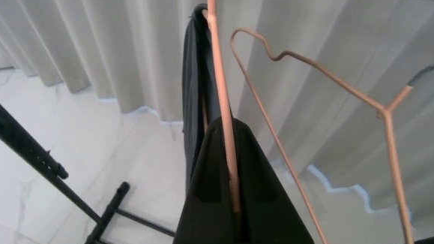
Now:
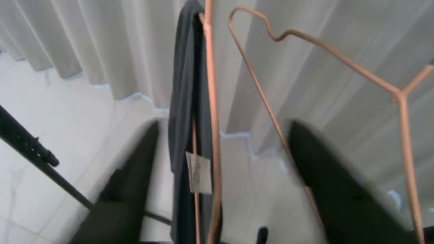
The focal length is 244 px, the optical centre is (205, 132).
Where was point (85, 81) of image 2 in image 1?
[94, 95]
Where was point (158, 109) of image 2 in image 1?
[164, 123]
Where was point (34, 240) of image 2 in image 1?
out of view
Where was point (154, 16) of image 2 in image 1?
[161, 33]
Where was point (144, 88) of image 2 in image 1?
[150, 102]
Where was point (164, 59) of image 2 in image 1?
[170, 74]
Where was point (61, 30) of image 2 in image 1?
[71, 47]
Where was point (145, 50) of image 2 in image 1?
[152, 66]
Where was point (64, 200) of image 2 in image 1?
[72, 212]
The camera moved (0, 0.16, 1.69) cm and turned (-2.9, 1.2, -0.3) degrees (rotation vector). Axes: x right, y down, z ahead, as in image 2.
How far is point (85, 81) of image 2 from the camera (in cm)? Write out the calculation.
Same point in image 1: (94, 95)
Lens distortion: small
With the camera's turn undone = (94, 95) rotated by (2.9, -1.2, 0.3) degrees = (87, 81)
Shift in x = 87 − 85 = 2 px, too small to triangulate
Depth by eye ≈ 142.9 cm
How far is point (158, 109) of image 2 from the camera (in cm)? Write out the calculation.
Same point in image 1: (164, 123)
Lens distortion: small
With the camera's turn undone = (164, 123) rotated by (2.9, -1.2, 0.3) degrees = (159, 110)
Shift in x = 159 − 158 = 1 px, too small to triangulate
Depth by eye ≈ 137.0 cm
